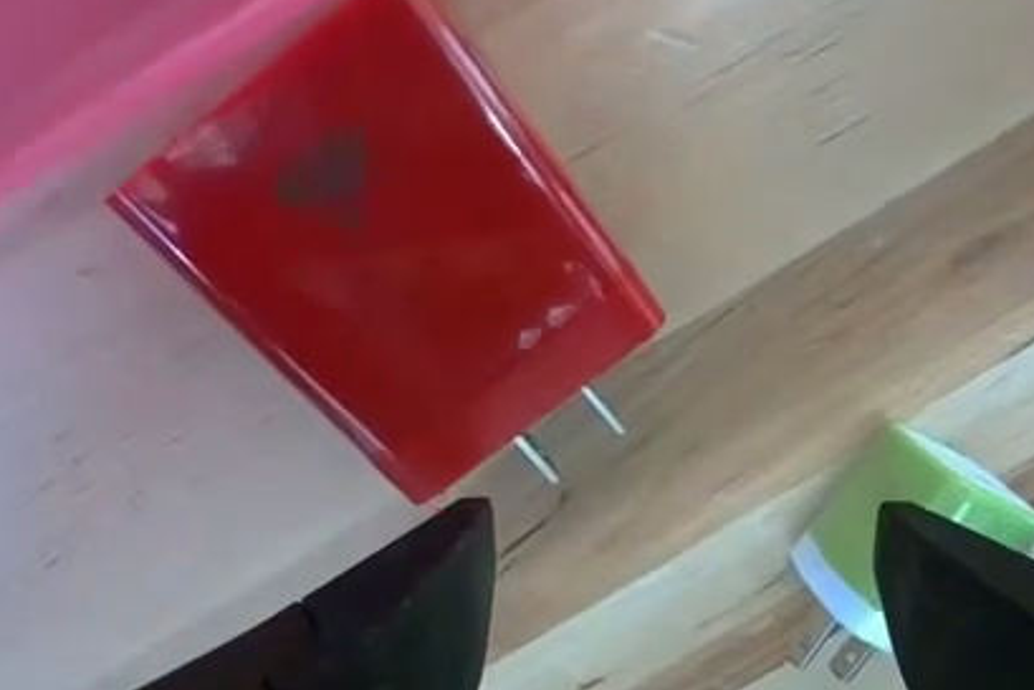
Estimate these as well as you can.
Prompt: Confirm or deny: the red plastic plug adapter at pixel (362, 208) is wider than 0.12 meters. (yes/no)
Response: no

